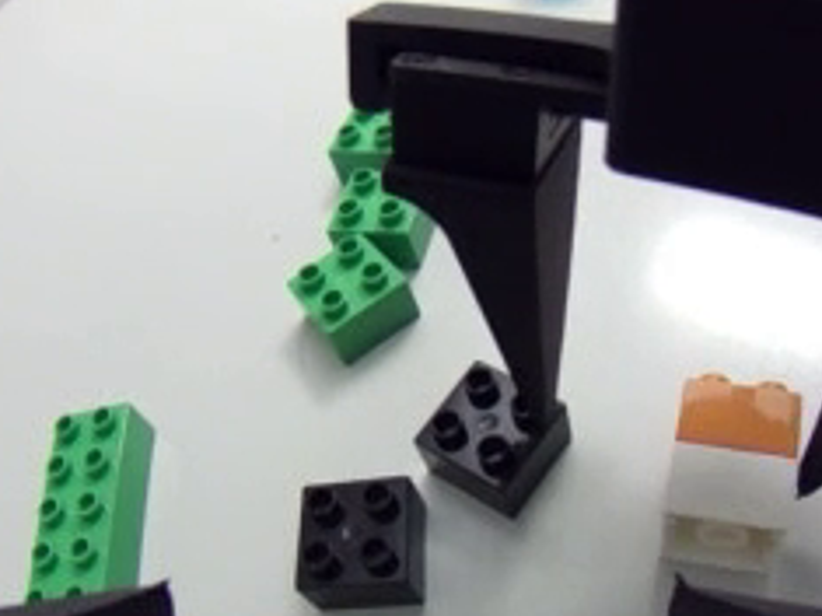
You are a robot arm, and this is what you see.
> How wide do my fingers need to spread to hold the black brick at pixel (365, 540)?
[A] 0.7 inches
[B] 1.3 inches
[C] 0.4 inches
B
> Which is closer: the black brick at pixel (365, 540), the long green brick at pixel (89, 495)?
[A] the long green brick
[B] the black brick
B
